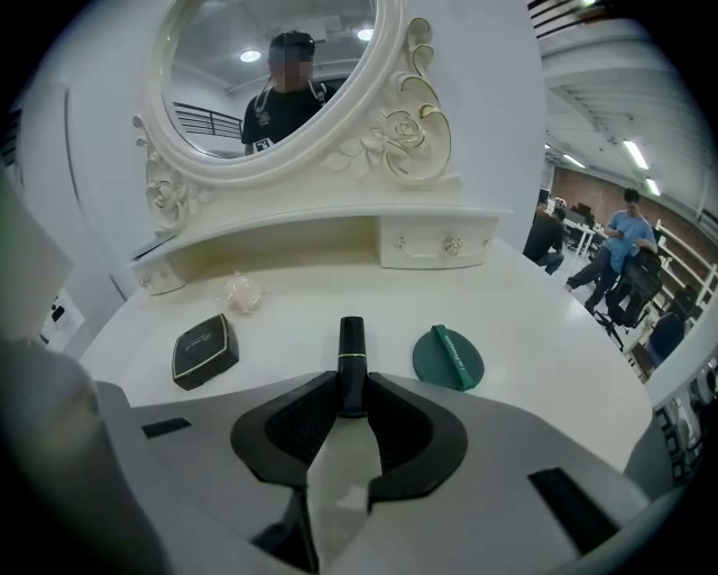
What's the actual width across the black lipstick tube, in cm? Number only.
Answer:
2.0
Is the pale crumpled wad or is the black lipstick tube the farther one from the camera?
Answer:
pale crumpled wad
